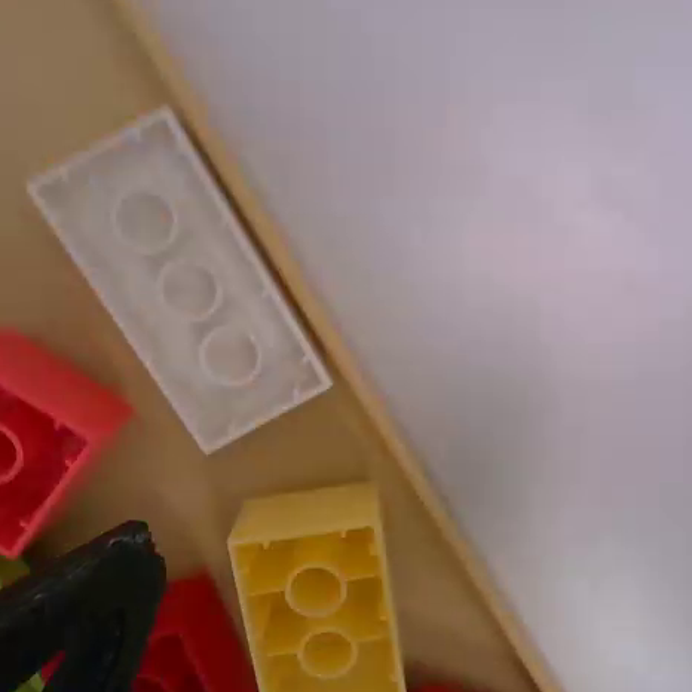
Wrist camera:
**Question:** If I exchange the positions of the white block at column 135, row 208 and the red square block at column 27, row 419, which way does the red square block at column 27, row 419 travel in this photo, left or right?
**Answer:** right

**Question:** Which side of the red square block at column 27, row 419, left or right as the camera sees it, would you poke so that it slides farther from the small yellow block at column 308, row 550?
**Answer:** right

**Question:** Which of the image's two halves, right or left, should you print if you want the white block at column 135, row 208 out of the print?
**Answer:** right

